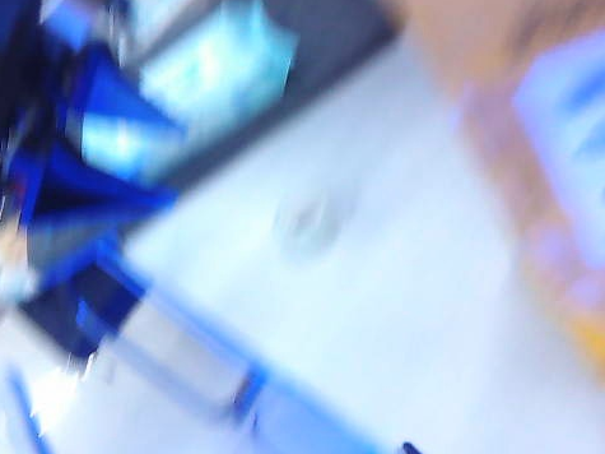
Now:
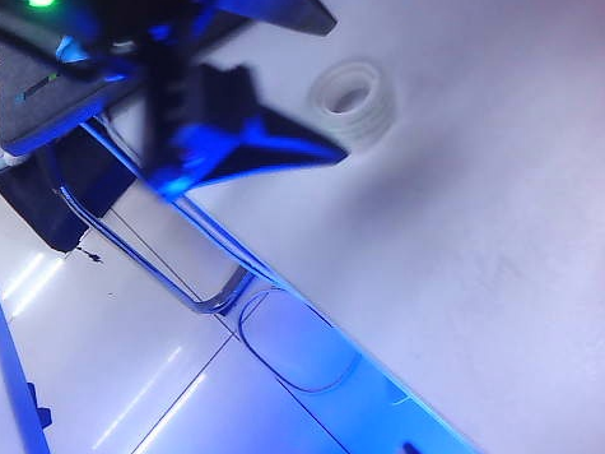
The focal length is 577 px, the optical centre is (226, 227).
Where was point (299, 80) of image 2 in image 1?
[268, 204]
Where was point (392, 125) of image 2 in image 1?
[338, 234]
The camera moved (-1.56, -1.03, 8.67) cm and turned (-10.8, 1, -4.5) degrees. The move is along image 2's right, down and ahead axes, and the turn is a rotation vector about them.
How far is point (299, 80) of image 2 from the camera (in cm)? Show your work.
In image 1: (268, 204)
Lens distortion: small
With the camera's turn undone = (268, 204) rotated by (10.8, -1, 4.5) degrees = (265, 96)
Parallax in x = 265 − 299 = -34 px
Pixels from centre = 265 − 226 = 39 px
Depth = (focal length × move right − pixels from centre × move ahead) ÷ parallax = (577 × (-1.56) − 39 × 8.67) ÷ (-34) = (-900.12 − 338.13) ÷ (-34) = -1238.25 ÷ (-34) = 36.4 cm
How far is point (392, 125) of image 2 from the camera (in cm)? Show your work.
In image 1: (338, 234)
Lens distortion: small
With the camera's turn undone = (338, 234) rotated by (10.8, -1, 4.5) degrees = (332, 133)
Parallax in x = 332 − 392 = -60 px
Pixels from centre = 332 − 226 = 106 px
Depth = (focal length × move right − pixels from centre × move ahead) ÷ parallax = (577 × (-1.56) − 106 × 8.67) ÷ (-60) = (-900.12 − 919.02) ÷ (-60) = -1819.14 ÷ (-60) = 30.3 cm
